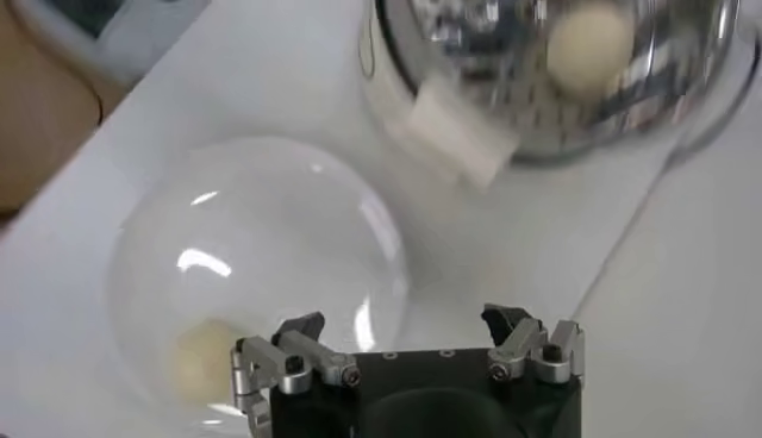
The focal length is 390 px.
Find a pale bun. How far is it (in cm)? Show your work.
Location: (200, 356)
Endpoints: (196, 401), (212, 320)
Apparent size = sqrt((212 - 196)^2 + (401 - 320)^2) = 83 px
Physical size ≈ 8.4 cm
Depth = focal length * physical size / apparent size = 390 * 8.4 / 83 = 39.5 cm
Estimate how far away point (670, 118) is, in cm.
33.3
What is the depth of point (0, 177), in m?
0.95
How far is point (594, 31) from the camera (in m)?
0.33
